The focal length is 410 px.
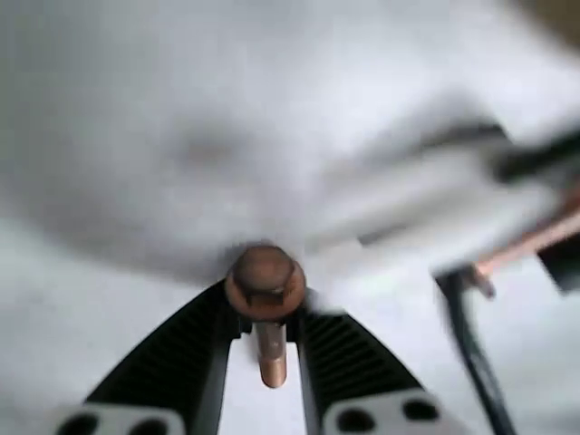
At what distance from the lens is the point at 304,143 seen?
9.8cm

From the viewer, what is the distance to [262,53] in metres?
0.083

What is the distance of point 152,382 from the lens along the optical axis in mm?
85

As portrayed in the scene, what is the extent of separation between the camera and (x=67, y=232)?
0.400ft

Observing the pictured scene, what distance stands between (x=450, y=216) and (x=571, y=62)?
46 mm

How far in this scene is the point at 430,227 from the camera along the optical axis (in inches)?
4.67

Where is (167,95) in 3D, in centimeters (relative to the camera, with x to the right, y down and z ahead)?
(-2.7, -2.7, 9.0)

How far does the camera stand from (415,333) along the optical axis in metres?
0.162

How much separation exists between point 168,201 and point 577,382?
201 mm

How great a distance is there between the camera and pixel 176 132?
0.317 ft

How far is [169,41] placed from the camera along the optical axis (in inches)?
3.21

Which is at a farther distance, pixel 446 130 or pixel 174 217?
pixel 174 217

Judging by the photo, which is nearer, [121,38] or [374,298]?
[121,38]

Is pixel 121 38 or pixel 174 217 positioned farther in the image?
pixel 174 217

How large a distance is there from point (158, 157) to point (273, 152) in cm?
2.9

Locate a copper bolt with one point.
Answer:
(265,284)

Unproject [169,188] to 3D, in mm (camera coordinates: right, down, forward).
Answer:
(-32, -8, 109)

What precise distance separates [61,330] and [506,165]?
0.167m
